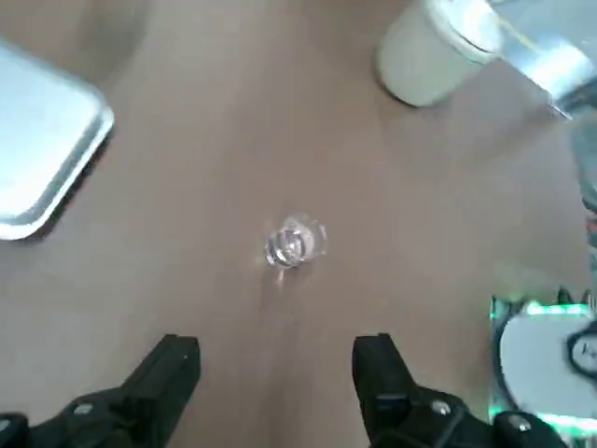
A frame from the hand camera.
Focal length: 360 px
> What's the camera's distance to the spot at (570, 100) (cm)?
84.6 centimetres
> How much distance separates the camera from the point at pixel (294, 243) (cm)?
42.2 centimetres
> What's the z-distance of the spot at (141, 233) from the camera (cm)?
35.0 centimetres
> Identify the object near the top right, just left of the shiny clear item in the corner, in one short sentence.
It is a white cylindrical container that looks like a cup.
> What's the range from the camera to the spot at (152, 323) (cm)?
33.0 centimetres
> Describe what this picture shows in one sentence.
A black two-fingered gripper reaches over a brown surface with a small clear object in the middle, a silvery rounded-corner item at the left, a white cylindrical container at the top right, and a device with green lights at the lower right.
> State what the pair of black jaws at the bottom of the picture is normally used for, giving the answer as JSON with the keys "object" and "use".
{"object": "robot gripper", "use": "grasping and holding objects"}
